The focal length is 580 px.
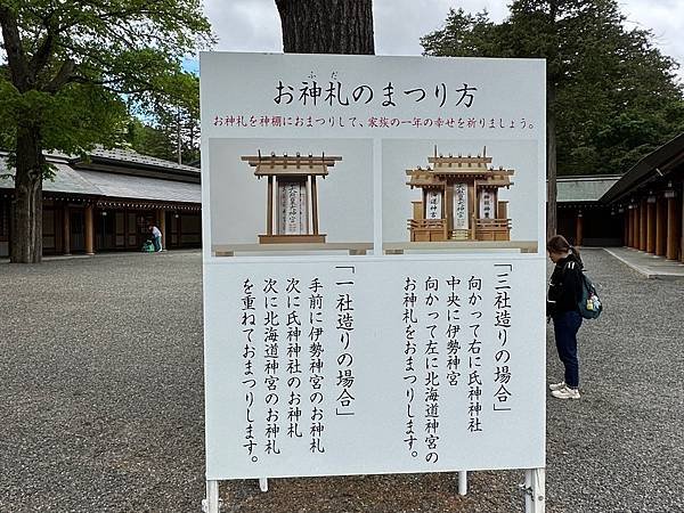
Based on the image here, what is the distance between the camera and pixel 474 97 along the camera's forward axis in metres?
2.28

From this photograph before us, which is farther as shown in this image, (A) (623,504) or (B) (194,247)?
(B) (194,247)

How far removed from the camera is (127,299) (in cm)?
934

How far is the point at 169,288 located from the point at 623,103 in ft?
94.2

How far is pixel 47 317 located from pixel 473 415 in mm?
6805

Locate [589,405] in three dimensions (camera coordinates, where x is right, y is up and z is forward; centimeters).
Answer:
(166, -100, 391)

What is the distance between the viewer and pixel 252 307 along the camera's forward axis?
2.25m

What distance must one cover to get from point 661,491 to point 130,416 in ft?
9.92

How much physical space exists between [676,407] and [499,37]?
767 inches

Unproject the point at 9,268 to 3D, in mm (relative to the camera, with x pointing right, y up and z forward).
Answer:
(-8249, -297, 14461)

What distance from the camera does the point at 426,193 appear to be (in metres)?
2.34

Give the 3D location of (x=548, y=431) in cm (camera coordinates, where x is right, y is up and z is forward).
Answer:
(121, -103, 341)

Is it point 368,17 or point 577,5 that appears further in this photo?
point 577,5

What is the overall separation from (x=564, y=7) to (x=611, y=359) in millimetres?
19358

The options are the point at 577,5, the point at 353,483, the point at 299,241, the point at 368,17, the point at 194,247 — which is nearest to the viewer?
the point at 299,241

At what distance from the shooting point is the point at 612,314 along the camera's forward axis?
7617 mm

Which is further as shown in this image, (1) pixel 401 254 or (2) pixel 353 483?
(2) pixel 353 483

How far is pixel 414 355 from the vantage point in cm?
233

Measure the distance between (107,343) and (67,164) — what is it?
1914cm

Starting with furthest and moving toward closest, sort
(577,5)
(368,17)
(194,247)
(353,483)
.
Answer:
(194,247) → (577,5) → (368,17) → (353,483)

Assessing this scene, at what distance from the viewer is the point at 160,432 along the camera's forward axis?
11.4 ft

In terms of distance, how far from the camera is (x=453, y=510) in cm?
251

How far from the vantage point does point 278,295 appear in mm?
2258
